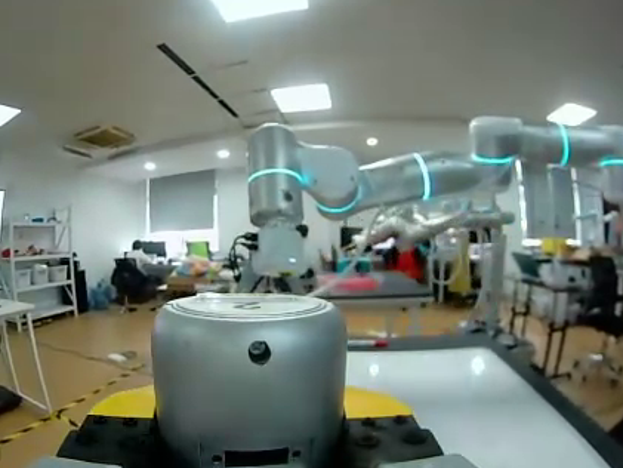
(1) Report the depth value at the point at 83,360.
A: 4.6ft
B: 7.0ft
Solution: B
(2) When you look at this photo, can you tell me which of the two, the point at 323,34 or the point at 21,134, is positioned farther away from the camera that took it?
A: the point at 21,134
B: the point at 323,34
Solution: A
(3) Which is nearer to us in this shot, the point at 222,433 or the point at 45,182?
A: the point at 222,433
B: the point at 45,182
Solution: A
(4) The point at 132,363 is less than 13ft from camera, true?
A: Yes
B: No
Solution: A
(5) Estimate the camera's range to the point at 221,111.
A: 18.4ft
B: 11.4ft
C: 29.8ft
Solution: B
